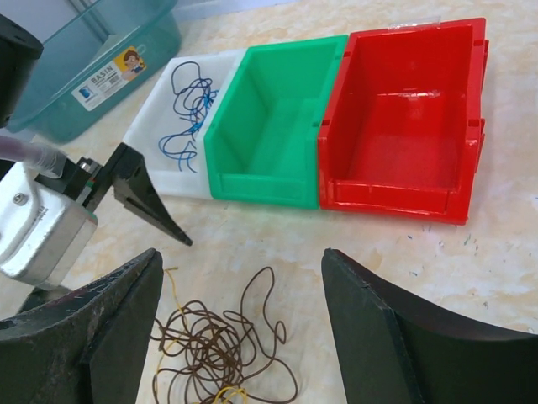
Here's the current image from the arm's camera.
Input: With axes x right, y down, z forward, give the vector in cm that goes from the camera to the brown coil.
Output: (-4.6, 12.5, 34.2)
